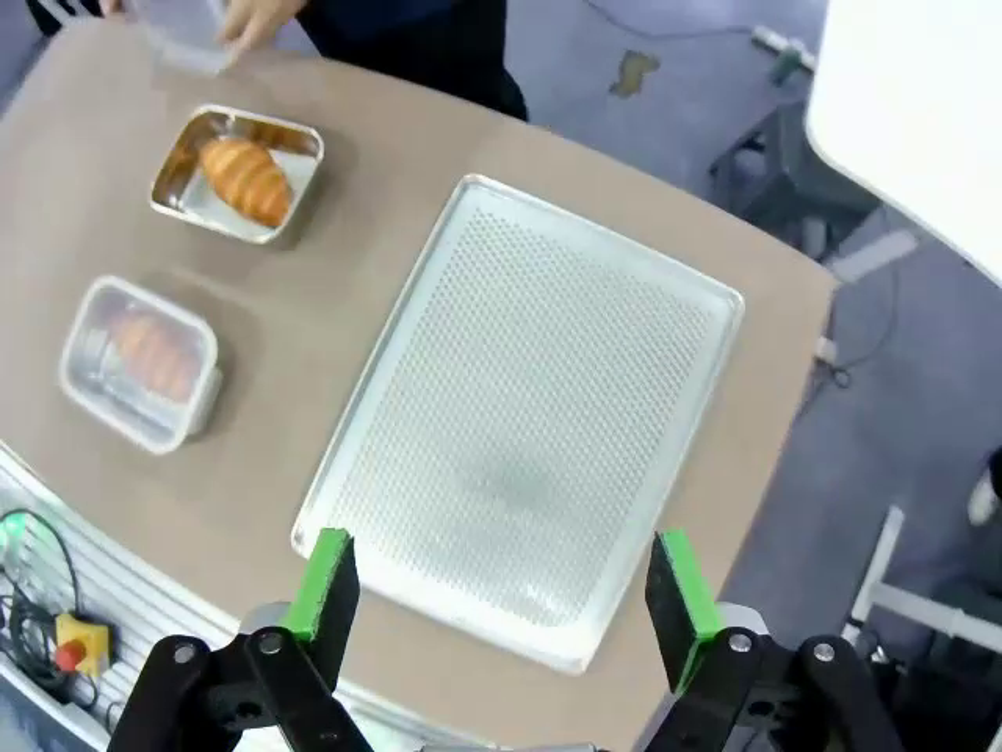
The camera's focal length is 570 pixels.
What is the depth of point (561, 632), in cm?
50.4
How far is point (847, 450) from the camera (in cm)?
139.8
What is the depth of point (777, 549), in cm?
137.8
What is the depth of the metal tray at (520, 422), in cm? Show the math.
True size ~ 40.8 cm
Opposite edges: (433, 618), (608, 231)
Apparent size = sqrt((608 - 433)**2 + (618 - 231)**2) = 425 px
Depth = focal length * true size / apparent size = 570 * 40.8 / 425 = 54.7 cm
